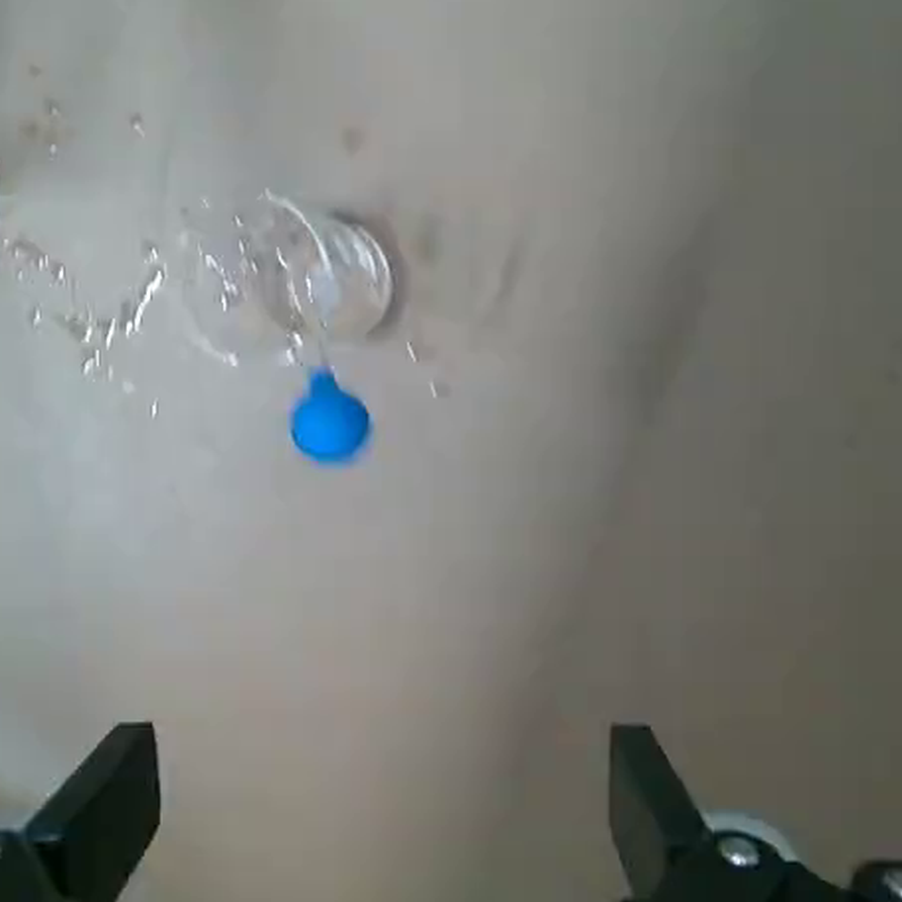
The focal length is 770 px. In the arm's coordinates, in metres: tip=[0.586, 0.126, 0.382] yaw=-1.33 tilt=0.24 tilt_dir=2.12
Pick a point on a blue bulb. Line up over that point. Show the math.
Blue bulb: pixel (331, 420)
Going straight down, the gripper lands at: (549, 443)
Offset right in the picture ≈ -0.074 m
Offset up in the picture ≈ 0.041 m
Picture right, in the arm's axes = (cos(yaw), sin(yaw)) = (cos(-1.33), sin(-1.33)) = (0.238, -0.971)
Picture up, in the arm's axes = (-sin(yaw), cos(yaw)) = (0.971, 0.238)
Move = offset right × picture right + offset up × picture up = -0.074 × (0.238, -0.971) + 0.041 × (0.971, 0.238) = (0.022, 0.082) m
Target = tip + move = (0.586, 0.126) + (0.022, 0.082) = (0.608, 0.208) m
Distance to move = √(0.022² + 0.082²) = 0.085 m
Lined up to begin with (within 0.02 m)? 0.085 ≥ 0.02, so no
